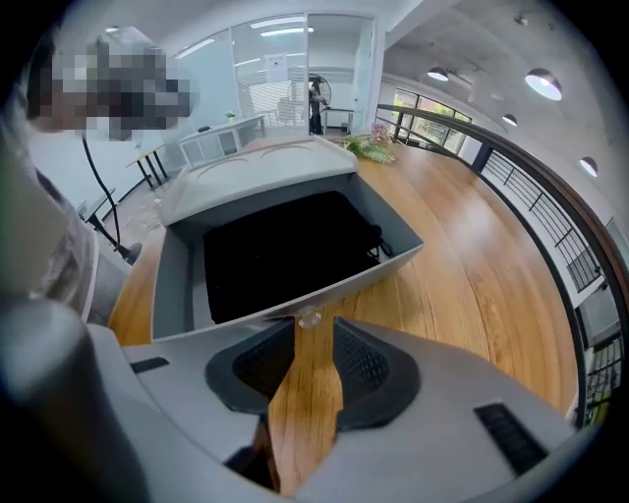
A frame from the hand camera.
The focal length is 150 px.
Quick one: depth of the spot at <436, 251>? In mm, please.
Approximately 182 mm.

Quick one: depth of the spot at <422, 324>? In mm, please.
Approximately 126 mm.

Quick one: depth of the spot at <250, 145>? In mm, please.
Approximately 494 mm.

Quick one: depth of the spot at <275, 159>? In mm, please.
Approximately 194 mm.

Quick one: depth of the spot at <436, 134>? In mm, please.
Approximately 3728 mm.

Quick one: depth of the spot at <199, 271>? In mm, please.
Approximately 169 mm.

